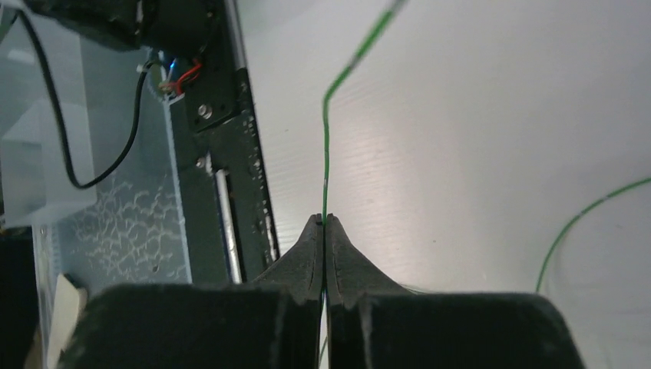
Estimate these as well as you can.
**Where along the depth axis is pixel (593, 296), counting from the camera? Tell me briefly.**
I'd say 175 millimetres.

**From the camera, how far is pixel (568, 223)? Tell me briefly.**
About 181 millimetres from the camera.

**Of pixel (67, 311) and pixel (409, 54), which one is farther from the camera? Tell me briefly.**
Pixel (67, 311).

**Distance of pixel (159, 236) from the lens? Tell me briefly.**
Approximately 381 millimetres.

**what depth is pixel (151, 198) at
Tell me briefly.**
390 millimetres or so.

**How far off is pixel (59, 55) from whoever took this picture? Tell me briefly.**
The depth is 474 millimetres.

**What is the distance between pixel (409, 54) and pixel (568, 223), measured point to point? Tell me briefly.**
Estimated: 144 millimetres.

